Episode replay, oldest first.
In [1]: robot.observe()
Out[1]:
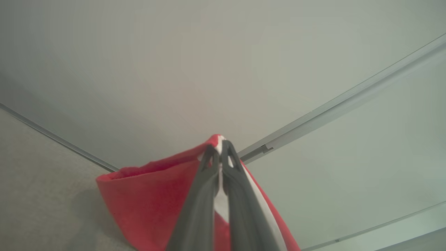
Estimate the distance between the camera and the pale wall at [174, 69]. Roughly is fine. Approximately 359 mm.
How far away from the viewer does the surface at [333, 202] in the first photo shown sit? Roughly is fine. Roughly 766 mm from the viewpoint.
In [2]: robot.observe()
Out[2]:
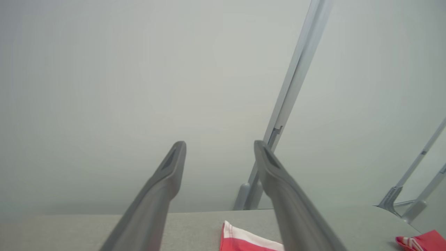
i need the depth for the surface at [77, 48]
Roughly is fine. About 370 mm.
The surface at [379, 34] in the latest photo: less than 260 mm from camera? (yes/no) no
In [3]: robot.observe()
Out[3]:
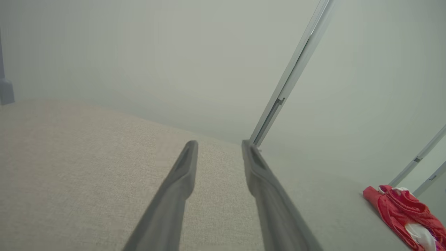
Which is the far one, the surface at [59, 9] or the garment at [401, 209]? The surface at [59, 9] is deeper.
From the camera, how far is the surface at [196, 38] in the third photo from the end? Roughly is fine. 326 mm or so.
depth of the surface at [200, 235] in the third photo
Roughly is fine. The camera is 205 mm from the surface at [200, 235] in the third photo.
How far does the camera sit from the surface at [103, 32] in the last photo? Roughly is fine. Around 539 mm.
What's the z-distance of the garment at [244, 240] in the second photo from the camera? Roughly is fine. I'd estimate 308 mm.
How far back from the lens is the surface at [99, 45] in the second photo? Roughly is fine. It's about 381 mm away.
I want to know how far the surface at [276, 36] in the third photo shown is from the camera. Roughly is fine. Estimated at 616 mm.
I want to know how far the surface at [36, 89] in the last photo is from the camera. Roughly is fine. 587 mm or so.
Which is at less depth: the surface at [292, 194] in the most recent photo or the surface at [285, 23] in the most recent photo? The surface at [292, 194] in the most recent photo.
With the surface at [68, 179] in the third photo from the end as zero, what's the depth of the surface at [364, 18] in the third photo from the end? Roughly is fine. by 155 mm
